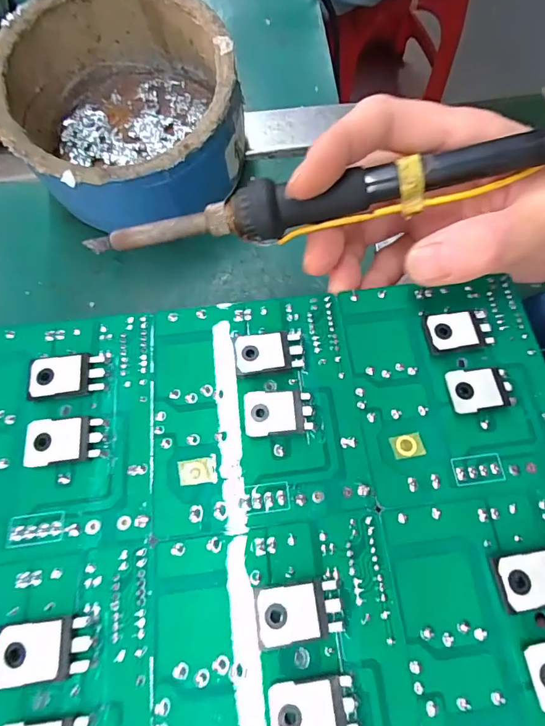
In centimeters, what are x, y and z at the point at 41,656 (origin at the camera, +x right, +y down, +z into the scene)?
(-6.3, 8.1, 13.0)

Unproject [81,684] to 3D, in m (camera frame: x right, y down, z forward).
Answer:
(-0.053, 0.090, 0.131)

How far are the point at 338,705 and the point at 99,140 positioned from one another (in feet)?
0.991

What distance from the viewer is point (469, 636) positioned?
0.434ft

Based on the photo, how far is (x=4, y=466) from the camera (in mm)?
156

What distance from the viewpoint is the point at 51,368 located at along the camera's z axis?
16.4 centimetres

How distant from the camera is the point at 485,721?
4.89 inches

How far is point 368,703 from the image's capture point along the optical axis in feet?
0.416

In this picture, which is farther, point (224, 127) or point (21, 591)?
point (224, 127)

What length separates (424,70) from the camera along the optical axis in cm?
118.7

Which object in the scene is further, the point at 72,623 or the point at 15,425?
the point at 15,425

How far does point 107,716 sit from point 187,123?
0.290m

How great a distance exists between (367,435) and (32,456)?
0.367 ft

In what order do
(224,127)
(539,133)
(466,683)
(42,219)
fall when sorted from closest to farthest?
(466,683) → (539,133) → (224,127) → (42,219)

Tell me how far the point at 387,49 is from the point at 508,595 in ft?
4.689

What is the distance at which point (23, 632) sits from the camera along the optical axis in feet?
0.436

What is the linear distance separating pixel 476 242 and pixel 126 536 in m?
0.152

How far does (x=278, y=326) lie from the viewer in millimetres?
173

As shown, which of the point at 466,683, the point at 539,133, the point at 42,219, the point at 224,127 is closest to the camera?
the point at 466,683

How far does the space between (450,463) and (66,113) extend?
296mm

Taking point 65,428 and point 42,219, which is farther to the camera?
point 42,219

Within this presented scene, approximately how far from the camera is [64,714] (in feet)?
0.420

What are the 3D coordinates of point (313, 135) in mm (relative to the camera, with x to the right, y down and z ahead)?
(27, -146, 280)
